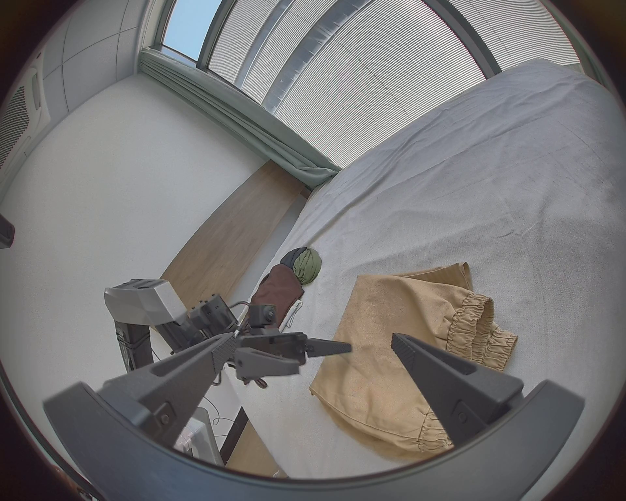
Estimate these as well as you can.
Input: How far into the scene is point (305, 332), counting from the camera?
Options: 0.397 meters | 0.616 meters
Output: 0.397 meters
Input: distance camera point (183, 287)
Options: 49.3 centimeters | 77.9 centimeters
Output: 77.9 centimeters
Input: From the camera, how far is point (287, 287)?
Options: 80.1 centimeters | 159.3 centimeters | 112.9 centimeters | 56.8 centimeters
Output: 56.8 centimeters
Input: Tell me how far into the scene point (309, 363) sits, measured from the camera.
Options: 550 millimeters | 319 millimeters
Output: 319 millimeters
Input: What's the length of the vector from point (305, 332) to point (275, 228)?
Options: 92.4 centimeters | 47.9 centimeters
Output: 92.4 centimeters
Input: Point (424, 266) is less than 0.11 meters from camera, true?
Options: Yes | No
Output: No
